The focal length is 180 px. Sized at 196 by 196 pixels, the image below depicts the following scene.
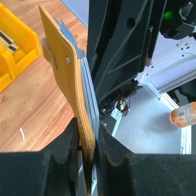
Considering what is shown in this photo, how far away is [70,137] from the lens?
3.95 inches

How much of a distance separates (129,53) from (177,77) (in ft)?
2.570

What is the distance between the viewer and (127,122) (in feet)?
2.303

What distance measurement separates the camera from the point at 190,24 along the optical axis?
0.266 metres

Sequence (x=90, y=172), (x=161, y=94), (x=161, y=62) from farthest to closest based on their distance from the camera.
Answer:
(x=161, y=94) → (x=161, y=62) → (x=90, y=172)

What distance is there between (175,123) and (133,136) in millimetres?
336

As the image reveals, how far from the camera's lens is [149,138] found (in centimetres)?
74.4

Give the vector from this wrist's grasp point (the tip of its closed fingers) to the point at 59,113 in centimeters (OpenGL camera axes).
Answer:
(-10.9, -2.5, -37.5)

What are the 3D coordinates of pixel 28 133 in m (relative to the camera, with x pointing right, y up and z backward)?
(-0.179, -0.091, -0.441)

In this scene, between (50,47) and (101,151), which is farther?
(50,47)

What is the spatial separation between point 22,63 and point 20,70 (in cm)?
1.8

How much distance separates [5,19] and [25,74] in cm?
15.8

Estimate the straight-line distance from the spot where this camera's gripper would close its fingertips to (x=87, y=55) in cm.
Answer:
5.9

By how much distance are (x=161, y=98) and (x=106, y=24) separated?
0.858m

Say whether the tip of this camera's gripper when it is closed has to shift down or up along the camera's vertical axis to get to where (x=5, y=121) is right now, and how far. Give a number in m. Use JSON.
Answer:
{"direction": "down", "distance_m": 0.037}

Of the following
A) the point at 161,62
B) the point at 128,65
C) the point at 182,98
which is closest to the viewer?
the point at 128,65

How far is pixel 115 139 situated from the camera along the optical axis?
99mm

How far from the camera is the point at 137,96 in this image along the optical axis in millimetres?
812

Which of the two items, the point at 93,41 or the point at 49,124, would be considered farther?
the point at 49,124

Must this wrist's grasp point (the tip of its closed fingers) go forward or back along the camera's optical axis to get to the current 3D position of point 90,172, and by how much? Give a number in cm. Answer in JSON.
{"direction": "back", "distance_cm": 4.3}

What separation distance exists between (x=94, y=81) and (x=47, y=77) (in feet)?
1.395

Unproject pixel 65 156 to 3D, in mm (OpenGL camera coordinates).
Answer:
(-13, -24, -71)

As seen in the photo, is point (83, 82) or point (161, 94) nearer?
point (83, 82)

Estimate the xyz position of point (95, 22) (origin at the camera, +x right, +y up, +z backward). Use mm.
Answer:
(-2, 66, -156)

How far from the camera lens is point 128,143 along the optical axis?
65.2 centimetres

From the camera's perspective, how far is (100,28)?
0.506 ft

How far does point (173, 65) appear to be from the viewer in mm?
525
